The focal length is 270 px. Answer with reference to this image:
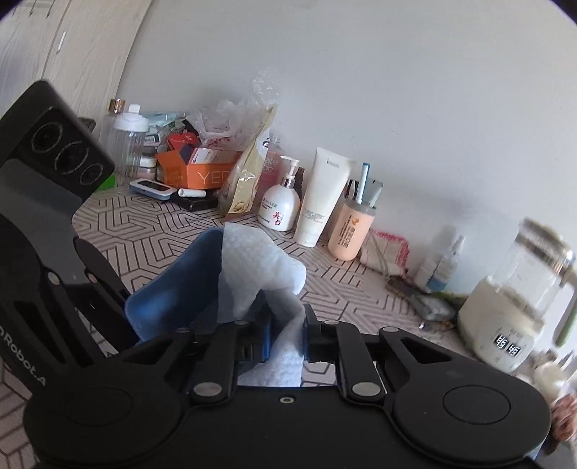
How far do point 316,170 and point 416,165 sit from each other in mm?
221

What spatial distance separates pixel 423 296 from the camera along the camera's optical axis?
44.1 cm

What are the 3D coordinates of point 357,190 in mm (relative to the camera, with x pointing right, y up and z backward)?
(125, 107, -451)

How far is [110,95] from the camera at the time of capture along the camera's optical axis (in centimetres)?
81.9

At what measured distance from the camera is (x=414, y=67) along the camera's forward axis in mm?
432

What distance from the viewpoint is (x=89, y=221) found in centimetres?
33.4

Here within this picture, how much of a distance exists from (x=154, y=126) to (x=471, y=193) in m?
0.71

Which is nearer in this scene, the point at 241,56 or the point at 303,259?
the point at 303,259

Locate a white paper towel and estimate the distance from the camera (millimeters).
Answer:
[260,274], 121 millimeters

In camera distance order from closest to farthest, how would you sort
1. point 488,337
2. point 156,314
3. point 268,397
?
1. point 268,397
2. point 156,314
3. point 488,337

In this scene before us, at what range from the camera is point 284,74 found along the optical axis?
0.56 metres

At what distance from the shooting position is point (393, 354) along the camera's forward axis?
7.5cm

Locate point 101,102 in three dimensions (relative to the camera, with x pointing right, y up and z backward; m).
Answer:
(-0.777, 0.629, -0.801)

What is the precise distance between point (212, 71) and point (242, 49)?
11.6cm

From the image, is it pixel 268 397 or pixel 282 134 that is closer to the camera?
pixel 268 397

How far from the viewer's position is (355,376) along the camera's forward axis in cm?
6.2

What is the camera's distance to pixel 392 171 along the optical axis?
520mm

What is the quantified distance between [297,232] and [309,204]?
0.06 metres
